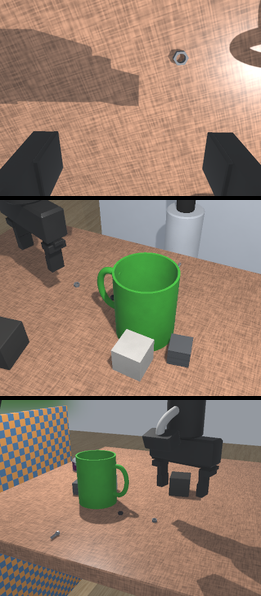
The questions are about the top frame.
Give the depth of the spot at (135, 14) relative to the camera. Maybe 14.8 cm.
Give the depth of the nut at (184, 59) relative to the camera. Maybe 15.5 cm.
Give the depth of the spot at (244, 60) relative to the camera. Maybe 15.7 cm.
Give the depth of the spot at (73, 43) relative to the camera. Maybe 15.6 cm.
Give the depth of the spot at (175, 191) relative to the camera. Maybe 20.2 cm.
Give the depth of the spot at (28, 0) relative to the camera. Maybe 14.7 cm.
